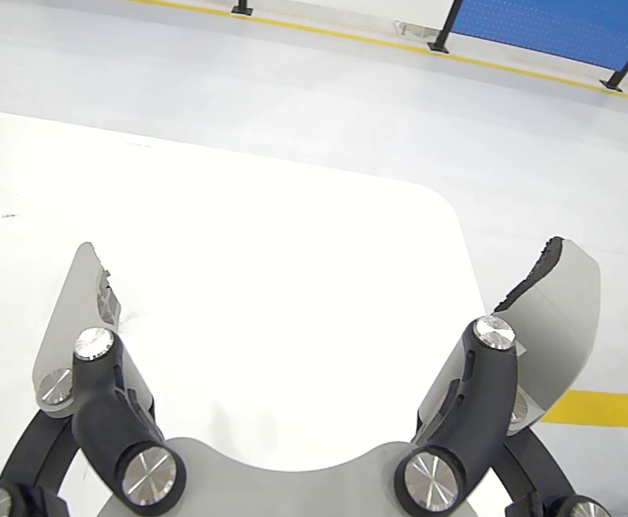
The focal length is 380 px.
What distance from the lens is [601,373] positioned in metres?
1.162

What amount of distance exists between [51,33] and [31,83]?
49.7 centimetres

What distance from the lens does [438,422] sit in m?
0.081

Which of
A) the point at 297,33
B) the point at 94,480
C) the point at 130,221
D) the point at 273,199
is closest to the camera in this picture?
the point at 94,480

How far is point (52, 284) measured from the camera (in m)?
0.294

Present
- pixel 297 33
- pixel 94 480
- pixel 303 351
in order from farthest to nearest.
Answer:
1. pixel 297 33
2. pixel 303 351
3. pixel 94 480

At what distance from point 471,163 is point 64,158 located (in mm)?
1635

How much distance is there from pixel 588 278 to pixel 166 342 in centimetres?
26.6

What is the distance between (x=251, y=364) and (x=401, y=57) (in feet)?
7.915

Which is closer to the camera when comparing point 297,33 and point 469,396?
point 469,396

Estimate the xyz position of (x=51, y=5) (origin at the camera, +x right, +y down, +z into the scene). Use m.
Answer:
(-1.498, -1.421, 1.906)

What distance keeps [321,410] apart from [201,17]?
8.126ft

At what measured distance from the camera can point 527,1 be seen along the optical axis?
7.284 feet

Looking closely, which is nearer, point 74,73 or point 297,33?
point 74,73

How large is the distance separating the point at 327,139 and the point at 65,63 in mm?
1234

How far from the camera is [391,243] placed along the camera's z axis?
378 mm

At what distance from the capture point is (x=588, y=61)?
2502mm

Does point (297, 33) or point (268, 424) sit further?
point (297, 33)

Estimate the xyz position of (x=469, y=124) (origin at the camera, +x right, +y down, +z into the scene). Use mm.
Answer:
(778, -682, 1876)

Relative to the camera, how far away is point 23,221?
0.324 m

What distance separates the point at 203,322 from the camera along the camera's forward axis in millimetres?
297

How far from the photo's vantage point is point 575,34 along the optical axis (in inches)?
93.08

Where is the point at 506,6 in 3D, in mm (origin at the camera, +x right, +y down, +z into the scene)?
(1238, -1620, 2243)
